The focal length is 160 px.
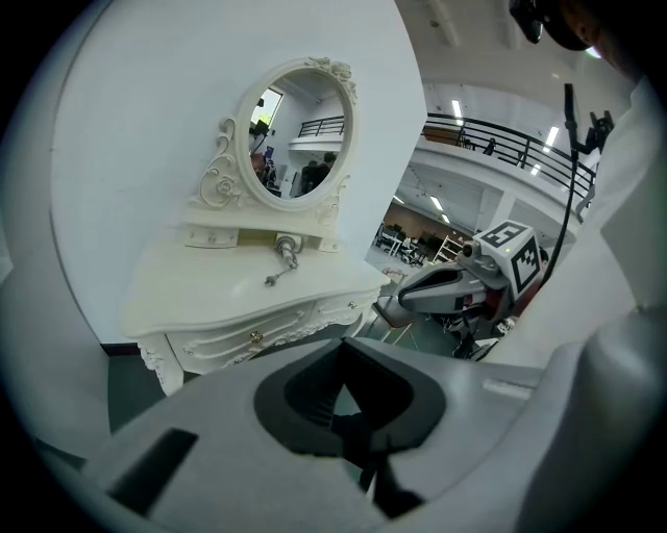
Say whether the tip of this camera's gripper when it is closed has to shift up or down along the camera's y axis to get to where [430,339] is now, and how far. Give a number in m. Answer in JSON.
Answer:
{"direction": "down", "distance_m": 1.020}

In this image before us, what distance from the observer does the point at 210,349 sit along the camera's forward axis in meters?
0.269

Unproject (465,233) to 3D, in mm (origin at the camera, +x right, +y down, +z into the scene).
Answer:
(4282, -1084, 4332)

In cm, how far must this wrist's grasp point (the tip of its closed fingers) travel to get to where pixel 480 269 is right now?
20.1

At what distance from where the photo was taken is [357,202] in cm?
95.6

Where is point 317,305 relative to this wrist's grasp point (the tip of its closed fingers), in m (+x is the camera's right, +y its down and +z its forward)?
(-0.074, 0.080, 0.409)

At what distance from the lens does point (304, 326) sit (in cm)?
54.3

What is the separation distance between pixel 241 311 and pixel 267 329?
125mm

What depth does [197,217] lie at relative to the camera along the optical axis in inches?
14.95

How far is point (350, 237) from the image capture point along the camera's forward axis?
111.6 centimetres

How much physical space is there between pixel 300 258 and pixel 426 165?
3.253m

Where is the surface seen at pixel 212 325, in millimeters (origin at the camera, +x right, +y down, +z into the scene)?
(-241, 115, 247)

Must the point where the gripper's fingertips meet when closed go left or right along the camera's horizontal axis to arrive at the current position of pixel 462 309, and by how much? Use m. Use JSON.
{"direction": "right", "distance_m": 0.154}

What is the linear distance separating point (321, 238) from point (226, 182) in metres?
0.471

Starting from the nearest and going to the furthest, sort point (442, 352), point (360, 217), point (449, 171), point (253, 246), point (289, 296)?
1. point (289, 296)
2. point (253, 246)
3. point (360, 217)
4. point (442, 352)
5. point (449, 171)

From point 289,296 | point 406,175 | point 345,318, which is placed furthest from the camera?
point 406,175

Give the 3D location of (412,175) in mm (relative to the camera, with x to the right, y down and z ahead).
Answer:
(2073, -2505, 3733)

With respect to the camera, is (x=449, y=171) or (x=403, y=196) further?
(x=403, y=196)

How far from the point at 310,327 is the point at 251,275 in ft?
0.968

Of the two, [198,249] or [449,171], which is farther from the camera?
[449,171]

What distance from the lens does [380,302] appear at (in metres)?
1.325

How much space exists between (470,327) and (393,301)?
130.3cm

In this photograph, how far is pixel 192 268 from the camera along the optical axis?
0.330 metres

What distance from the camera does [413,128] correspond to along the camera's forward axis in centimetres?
88.4

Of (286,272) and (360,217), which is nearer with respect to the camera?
(286,272)

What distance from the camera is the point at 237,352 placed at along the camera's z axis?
1.117 feet

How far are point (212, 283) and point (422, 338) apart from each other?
7.882 feet
